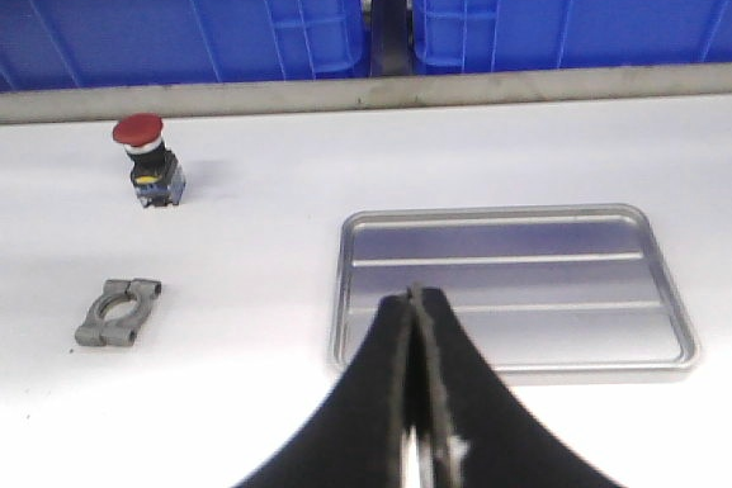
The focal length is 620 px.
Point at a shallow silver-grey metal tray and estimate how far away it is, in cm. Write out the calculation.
Location: (556, 290)
Edges: (339, 288), (674, 288)
Size in the image = 674 - 339 = 335 px
Real size ≈ 23.1 cm
Depth = focal length * real size / size in the image = 620 * 23.1 / 335 = 42.8 cm
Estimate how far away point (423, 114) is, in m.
0.61
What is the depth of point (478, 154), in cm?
55.9
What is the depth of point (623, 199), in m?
0.51
